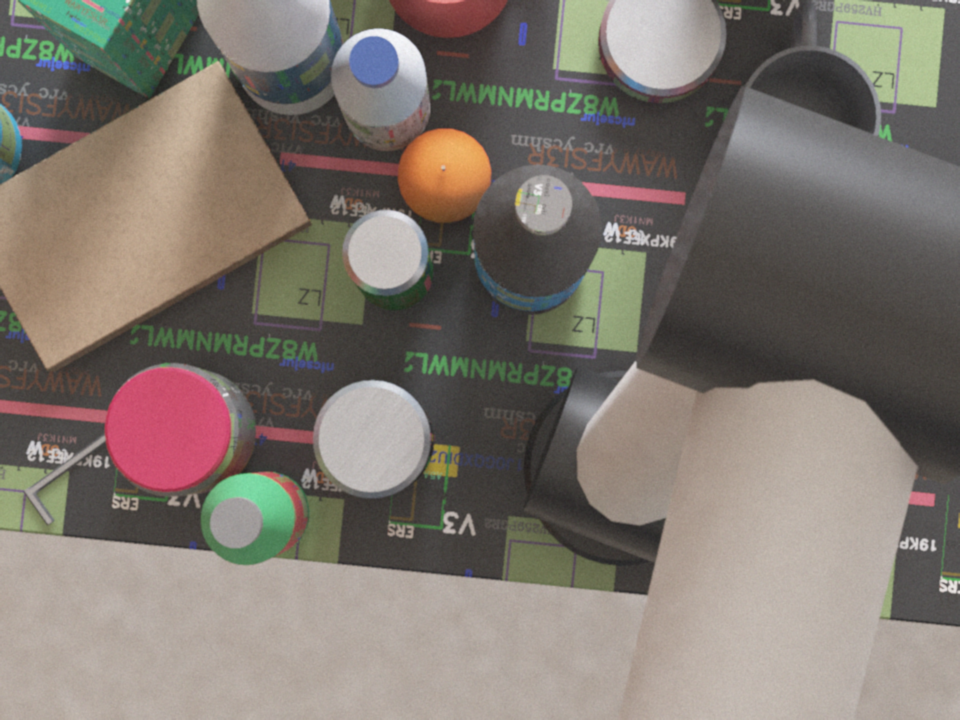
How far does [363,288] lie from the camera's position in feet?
3.908

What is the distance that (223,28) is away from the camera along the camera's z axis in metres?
1.125

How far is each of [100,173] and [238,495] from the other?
0.271 metres

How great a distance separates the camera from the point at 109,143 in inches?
51.21

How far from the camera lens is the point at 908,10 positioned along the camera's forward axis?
4.367ft

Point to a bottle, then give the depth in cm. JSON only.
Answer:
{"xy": [535, 238], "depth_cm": 106.0}

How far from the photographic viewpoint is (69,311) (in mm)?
1295

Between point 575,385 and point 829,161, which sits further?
point 575,385

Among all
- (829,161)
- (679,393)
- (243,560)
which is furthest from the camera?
(243,560)

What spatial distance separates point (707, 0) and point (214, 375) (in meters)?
0.415

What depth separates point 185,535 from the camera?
1.314 meters

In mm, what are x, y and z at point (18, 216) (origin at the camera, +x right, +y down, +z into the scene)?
(-311, -97, 1298)

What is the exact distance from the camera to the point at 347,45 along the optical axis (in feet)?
3.967

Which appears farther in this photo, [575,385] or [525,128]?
[525,128]

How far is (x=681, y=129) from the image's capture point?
52.25 inches

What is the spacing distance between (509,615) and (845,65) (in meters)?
1.107

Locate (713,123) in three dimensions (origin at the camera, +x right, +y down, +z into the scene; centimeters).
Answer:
(16.1, -16.3, 132.7)

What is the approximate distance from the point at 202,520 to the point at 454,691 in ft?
3.562
